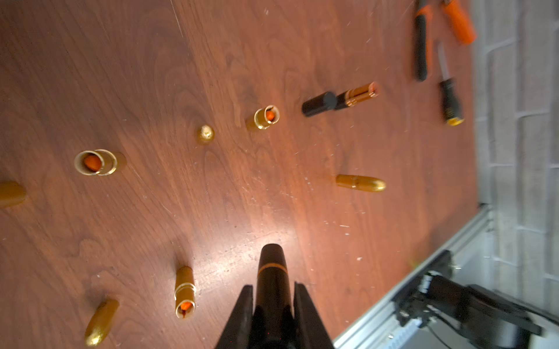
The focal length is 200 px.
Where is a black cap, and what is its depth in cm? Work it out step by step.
Position in the image: (323, 103)
Endpoints: (302, 112), (336, 97)
Apparent size = √((336 − 302)² + (112 − 97)²) = 37 px
True size ≈ 4.7 cm
Distance = focal length × true size / apparent size = 200 × 4.7 / 37 = 25.4 cm
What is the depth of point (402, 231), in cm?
39.7
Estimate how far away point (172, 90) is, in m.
0.205
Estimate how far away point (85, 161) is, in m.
0.142
